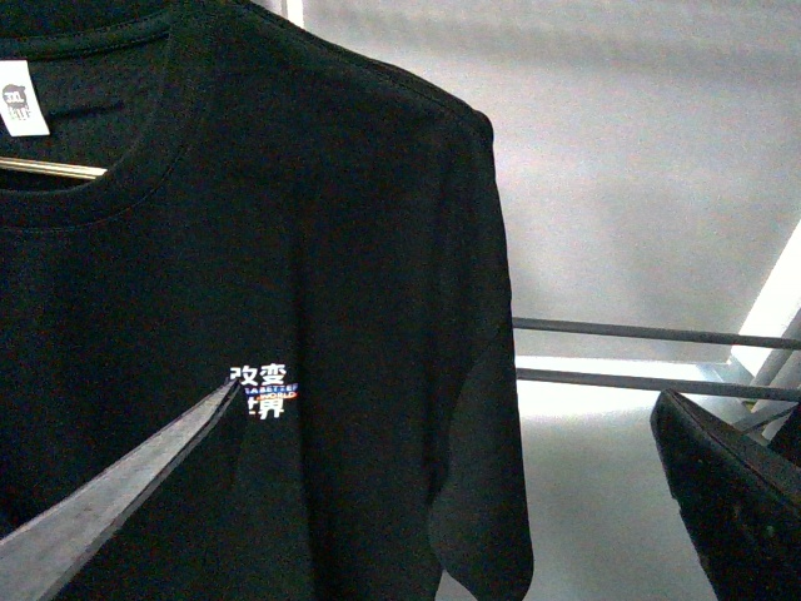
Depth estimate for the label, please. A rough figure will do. 0.23 metres.
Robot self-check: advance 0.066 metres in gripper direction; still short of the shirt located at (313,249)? Yes.
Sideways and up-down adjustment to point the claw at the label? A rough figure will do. Left 0.19 metres, up 0.04 metres.
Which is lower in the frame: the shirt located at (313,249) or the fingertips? The fingertips.
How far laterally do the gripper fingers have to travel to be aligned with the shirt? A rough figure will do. Left 0.05 metres.
